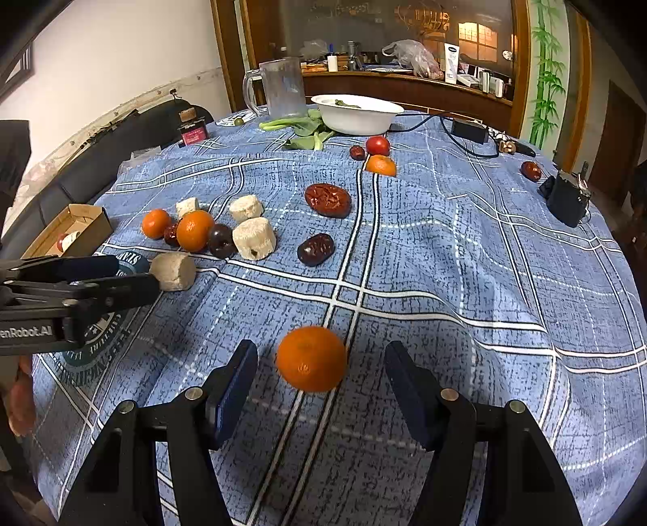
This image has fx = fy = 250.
If you measured from the camera, would the spot at pixel [173, 100] or the spot at pixel [337, 470] be closer? the spot at pixel [337, 470]
Under 7.6 cm from the camera, the spot at pixel [190, 268]? no
Check whether the distance from the camera to the spot at pixel [379, 221] is below 13 cm. no
